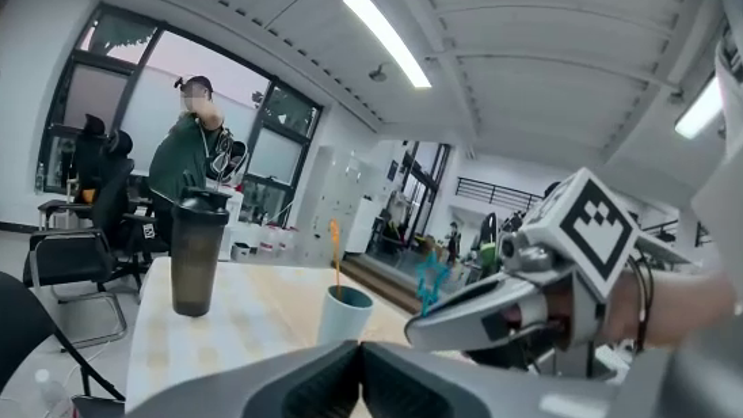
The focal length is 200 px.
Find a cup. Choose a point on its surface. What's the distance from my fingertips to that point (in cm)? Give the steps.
Where the fingertips would meet: at (369, 334), depth: about 11.0 cm
Cup: at (345, 316), depth: about 28.3 cm
Forward = object depth - fingertip depth = 28.3 - 11.0 = 17.3 cm
Right of the fingertips: about -2.2 cm
Down from the fingertips: about 5.7 cm
Straight-line distance = sqrt(forward^2 + right^2 + down^2) = sqrt(17.3^2 + (-2.2)^2 + 5.7^2) = 18.3 cm
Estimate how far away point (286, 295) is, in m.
0.493
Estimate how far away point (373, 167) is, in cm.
346.6
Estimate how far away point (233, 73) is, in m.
2.038
